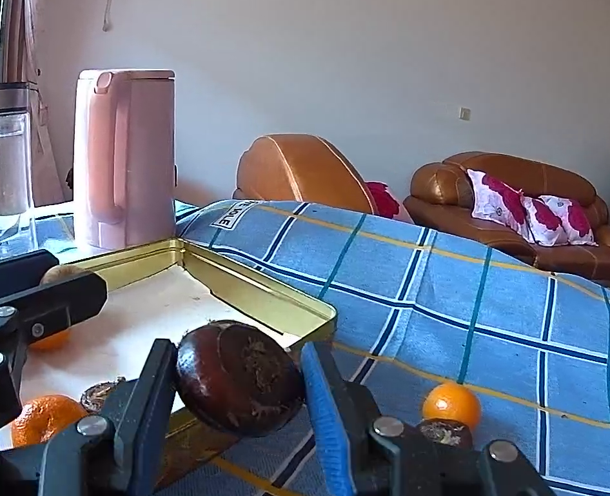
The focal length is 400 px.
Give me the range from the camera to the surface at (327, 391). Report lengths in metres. ~0.09 metres
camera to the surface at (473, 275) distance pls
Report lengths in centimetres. ~38 centimetres
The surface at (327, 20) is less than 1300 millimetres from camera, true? no
